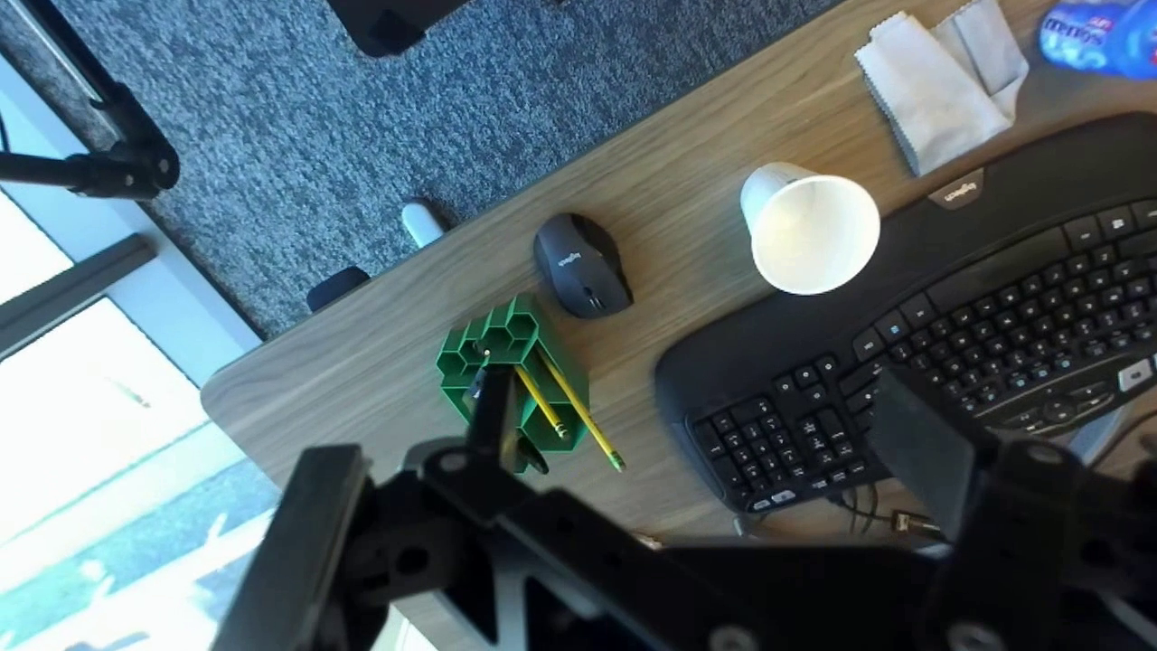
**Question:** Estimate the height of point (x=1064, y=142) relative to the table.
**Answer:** 15 millimetres.

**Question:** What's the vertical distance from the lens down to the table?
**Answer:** 564 millimetres.

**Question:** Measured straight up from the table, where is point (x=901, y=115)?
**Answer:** 15 millimetres.

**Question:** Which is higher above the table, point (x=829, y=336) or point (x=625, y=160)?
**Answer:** Point (x=829, y=336).

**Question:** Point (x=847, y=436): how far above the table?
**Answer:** 38 millimetres.

